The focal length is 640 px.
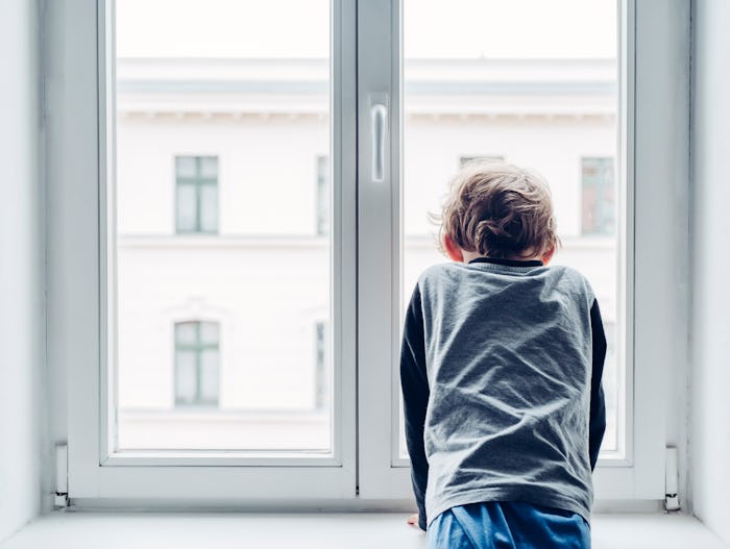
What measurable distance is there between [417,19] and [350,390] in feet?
2.06

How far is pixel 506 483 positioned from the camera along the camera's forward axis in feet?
2.44

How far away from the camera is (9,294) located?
954 mm

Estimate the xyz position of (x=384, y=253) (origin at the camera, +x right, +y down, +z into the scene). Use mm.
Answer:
(31, -34, 1030)

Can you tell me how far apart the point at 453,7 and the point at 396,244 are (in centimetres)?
42

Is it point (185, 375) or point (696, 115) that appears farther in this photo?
point (185, 375)

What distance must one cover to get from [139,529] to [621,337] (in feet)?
2.72

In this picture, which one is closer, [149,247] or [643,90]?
[643,90]

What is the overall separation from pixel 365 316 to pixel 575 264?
40 cm

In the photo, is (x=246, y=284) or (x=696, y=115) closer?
(x=696, y=115)

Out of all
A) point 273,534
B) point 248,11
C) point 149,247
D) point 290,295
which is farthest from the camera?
point 290,295

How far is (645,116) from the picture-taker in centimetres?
103

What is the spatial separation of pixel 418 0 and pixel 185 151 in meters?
1.62

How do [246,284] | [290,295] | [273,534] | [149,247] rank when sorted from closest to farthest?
[273,534] → [149,247] → [290,295] → [246,284]

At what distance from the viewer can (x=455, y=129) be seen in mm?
1164

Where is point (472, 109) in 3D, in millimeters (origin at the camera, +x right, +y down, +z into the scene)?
(196, -299, 1159)

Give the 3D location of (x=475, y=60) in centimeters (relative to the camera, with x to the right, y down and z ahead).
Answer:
(19, -37, 112)

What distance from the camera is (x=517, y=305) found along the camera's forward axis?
83 centimetres

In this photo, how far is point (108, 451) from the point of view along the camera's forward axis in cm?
105

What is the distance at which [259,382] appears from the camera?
11.3ft

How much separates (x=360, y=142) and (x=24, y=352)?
0.62 metres

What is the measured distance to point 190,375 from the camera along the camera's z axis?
2.51m

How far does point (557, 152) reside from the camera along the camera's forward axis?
1332mm
